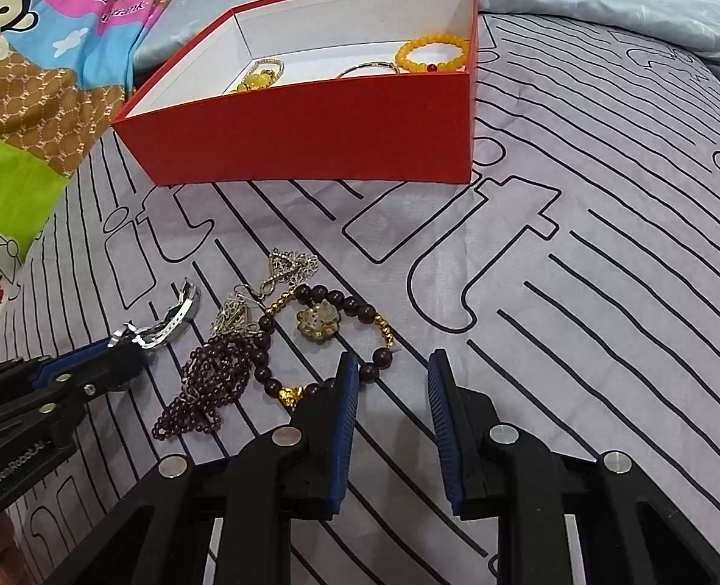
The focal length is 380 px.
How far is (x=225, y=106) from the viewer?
0.543 ft

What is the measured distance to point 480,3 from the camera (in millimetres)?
267

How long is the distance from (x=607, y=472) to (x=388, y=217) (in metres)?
0.15

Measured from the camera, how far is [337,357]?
0.16 meters

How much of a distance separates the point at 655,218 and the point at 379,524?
0.19 meters

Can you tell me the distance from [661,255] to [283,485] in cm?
18.3

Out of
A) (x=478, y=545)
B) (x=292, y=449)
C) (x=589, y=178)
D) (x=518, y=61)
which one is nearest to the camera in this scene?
(x=292, y=449)

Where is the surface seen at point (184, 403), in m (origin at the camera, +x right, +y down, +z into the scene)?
(-0.081, 0.051, 0.156)

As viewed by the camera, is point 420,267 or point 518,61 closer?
point 420,267

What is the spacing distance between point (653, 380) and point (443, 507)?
9.9 cm

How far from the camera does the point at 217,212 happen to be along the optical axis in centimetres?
21.7

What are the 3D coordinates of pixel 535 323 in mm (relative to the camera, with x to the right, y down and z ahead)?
(72, 14, 144)

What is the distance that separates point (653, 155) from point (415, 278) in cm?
16.7

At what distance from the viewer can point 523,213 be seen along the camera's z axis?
16.8 cm

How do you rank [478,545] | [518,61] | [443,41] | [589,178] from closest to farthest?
1. [478,545]
2. [589,178]
3. [518,61]
4. [443,41]

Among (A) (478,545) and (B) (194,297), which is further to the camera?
(B) (194,297)

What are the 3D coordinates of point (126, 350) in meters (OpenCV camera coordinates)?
(-0.115, 0.029, 0.158)

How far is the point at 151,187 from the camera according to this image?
0.827ft

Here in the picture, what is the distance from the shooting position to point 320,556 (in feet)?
0.40

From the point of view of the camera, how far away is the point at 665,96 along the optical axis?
184 millimetres

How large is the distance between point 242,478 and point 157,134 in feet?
0.69

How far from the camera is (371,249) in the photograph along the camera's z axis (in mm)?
178

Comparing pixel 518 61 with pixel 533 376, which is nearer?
pixel 533 376
